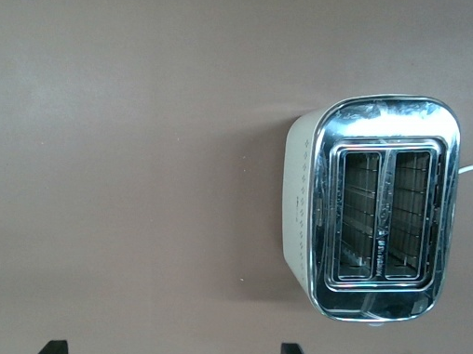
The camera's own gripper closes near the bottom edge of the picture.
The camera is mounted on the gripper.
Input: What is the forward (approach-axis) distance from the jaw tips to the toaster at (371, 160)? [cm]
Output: 23.2 cm
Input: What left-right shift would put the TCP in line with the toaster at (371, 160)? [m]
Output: right by 0.196 m
